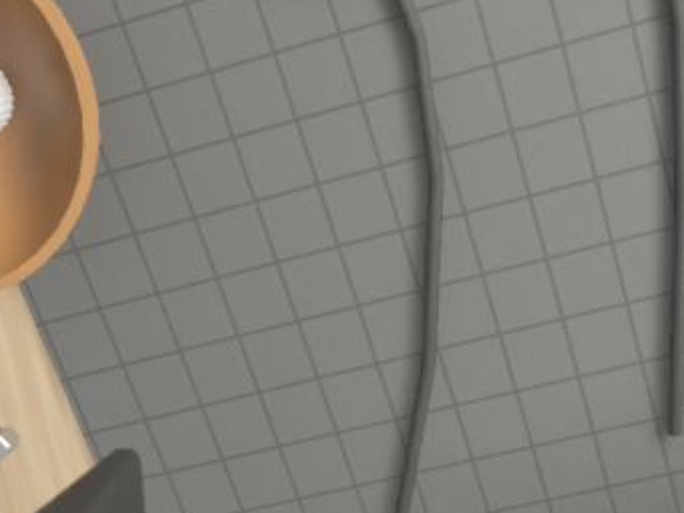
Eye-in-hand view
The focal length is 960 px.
- distance from camera to the surface at (455, 83), in millimetres? Answer in a sentence.
- The camera is 247 millimeters from the surface at (455, 83).
- Given 400 millimeters, is the surface at (159, 212) nearer the camera than that?
- yes
- What depth does the camera see the surface at (79, 115) at, in millimetres? Tell me briefly.
- Looks like 254 millimeters.
- Distance from the surface at (473, 123) to the surface at (286, 451), in millimetres? Answer in a sentence.
- I'd say 113 millimeters.
- The surface at (391, 369) to the surface at (79, 115), how far, in millimetres? Tell me briefly.
- Roughly 108 millimeters in a straight line.
- How far back from the lens is the surface at (391, 369), in millimetres? Tell me briefly.
- 274 millimeters from the camera.
- Which lies at a shorter distance from the camera: the surface at (473, 123) or the surface at (286, 451)? Answer in a sentence.
- The surface at (473, 123) is closer.
- Depth to the surface at (310, 37), please. Answer in millimetres. Answer in a sentence.
- It's about 250 millimeters away.
